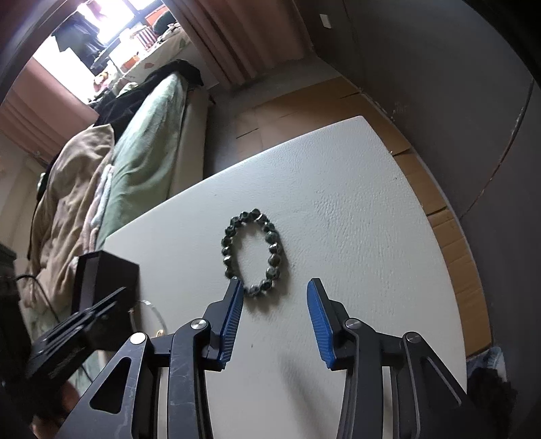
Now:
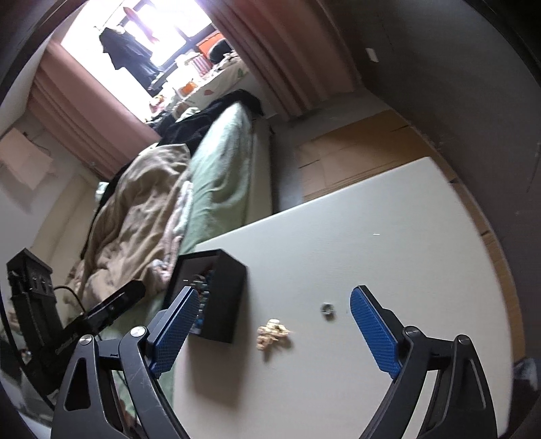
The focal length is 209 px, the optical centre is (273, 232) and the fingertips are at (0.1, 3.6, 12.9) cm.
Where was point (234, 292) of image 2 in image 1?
[125, 296]
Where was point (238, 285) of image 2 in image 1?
[132, 288]
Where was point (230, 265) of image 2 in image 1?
[115, 267]
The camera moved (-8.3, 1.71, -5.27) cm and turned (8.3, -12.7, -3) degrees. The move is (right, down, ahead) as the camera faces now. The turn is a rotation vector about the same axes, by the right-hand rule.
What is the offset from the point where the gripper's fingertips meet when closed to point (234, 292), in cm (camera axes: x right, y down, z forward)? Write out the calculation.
Same point in image 1: (125, 296)
Lens distortion: too large to triangulate
Estimated depth: about 26.7 cm
Right of the camera: about -5.2 cm
Down from the camera: about 8.1 cm
Offset = (right, down, depth) - fingertips = (-5.2, 8.1, 26.7) - (0.1, 3.6, 12.9) = (-5.3, 4.5, 13.8) cm
Between the fingers? no
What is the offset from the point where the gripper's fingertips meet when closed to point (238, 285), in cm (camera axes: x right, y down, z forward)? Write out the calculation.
Same point in image 1: (132, 288)
Lens distortion: too large to triangulate
Estimated depth: about 27.8 cm
Right of the camera: about -4.7 cm
Down from the camera: about 7.3 cm
Offset = (right, down, depth) - fingertips = (-4.7, 7.3, 27.8) - (0.1, 3.6, 12.9) = (-4.8, 3.7, 14.9) cm
Between the fingers? no
